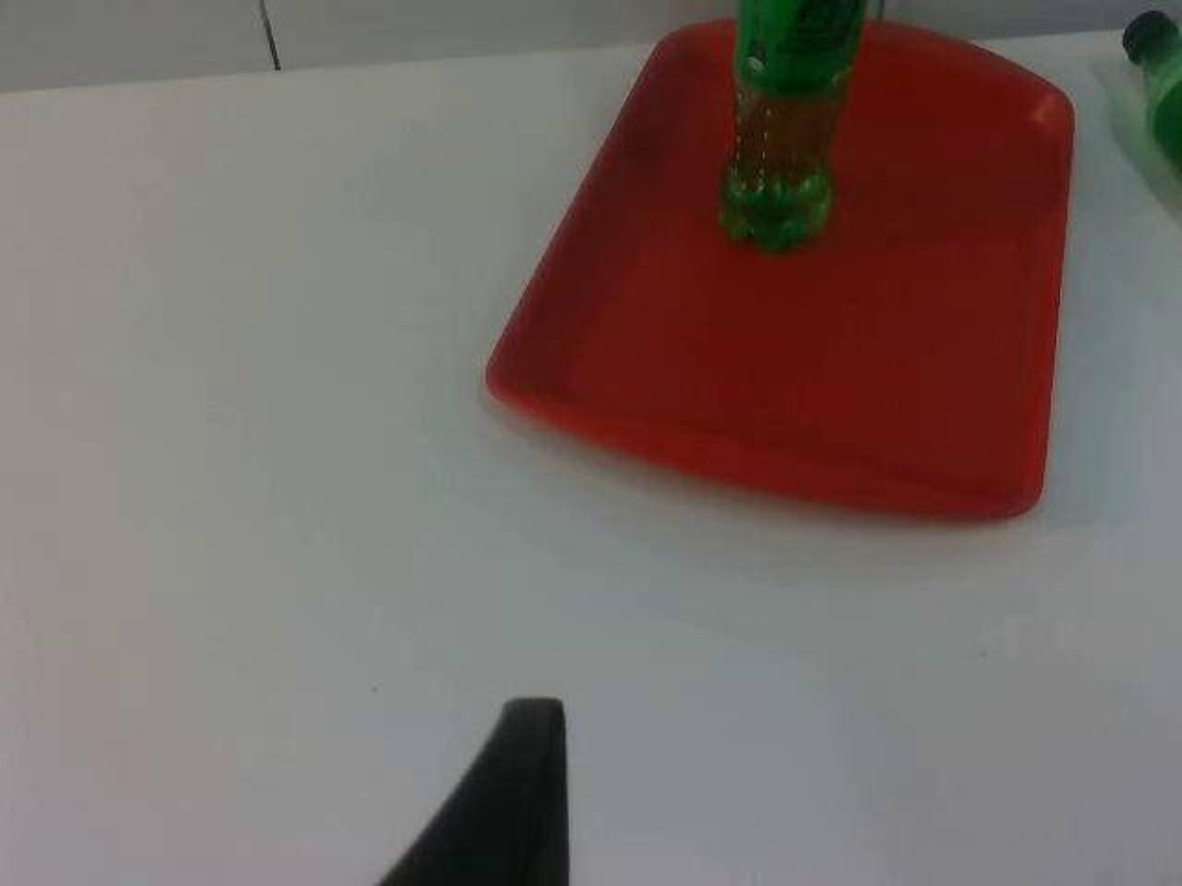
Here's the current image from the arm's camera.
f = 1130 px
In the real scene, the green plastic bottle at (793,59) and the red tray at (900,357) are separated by 15 cm, point to point.
